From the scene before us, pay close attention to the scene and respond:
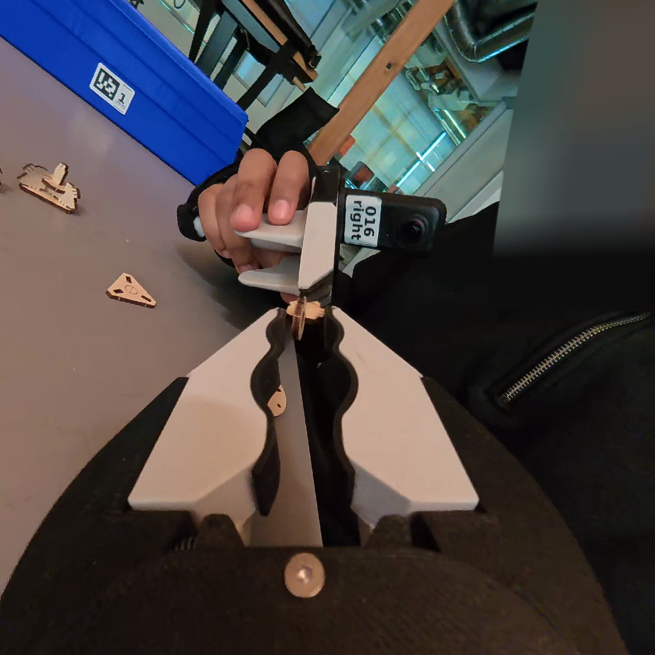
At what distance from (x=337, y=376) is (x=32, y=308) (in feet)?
0.748

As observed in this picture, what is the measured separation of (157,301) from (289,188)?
4.57 inches

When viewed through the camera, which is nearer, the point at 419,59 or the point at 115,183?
the point at 115,183

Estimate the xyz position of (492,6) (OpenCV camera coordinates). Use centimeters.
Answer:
(139.9, -274.6, 315.2)

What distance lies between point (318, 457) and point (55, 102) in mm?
428

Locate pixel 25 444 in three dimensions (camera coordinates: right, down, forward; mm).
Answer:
(-110, 43, 115)

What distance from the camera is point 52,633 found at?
1.63 inches

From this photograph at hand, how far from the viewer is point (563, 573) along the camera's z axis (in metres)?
0.054

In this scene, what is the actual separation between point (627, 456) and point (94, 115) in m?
0.566

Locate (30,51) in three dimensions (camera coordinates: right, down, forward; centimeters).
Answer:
(-32.1, -29.5, 36.4)

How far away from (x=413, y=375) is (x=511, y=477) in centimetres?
3.4

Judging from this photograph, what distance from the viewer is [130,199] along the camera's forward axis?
0.305 meters

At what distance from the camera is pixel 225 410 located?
0.081 m

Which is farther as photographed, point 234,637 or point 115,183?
point 115,183

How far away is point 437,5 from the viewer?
7.871ft

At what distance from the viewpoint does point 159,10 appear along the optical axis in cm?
440.8

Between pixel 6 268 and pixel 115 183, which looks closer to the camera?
pixel 6 268

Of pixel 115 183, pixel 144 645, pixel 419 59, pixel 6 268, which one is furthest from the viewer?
pixel 419 59

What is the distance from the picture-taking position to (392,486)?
6.6 centimetres

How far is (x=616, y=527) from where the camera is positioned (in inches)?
6.91

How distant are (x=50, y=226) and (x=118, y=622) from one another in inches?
9.51

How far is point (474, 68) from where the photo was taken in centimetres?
381.4

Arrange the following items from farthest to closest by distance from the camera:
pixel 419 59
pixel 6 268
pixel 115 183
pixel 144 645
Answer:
pixel 419 59, pixel 115 183, pixel 6 268, pixel 144 645
